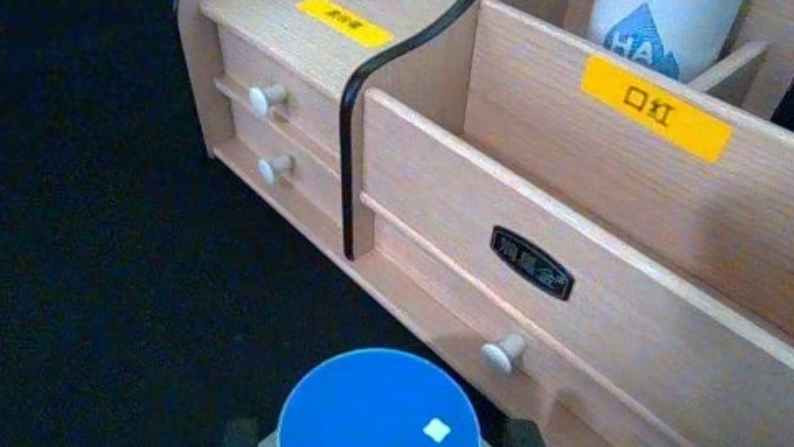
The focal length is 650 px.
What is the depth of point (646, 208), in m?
0.22
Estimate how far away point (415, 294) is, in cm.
26.7
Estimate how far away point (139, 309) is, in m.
0.27
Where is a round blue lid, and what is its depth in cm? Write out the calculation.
Pixel: (378, 429)
Edges: (278, 443), (479, 443)
Apparent span = 479 - 278 = 201 px
Actual span ≈ 5.2 cm
Distance = focal length · actual span / apparent span = 650 · 5.2 / 201 = 16.8 cm
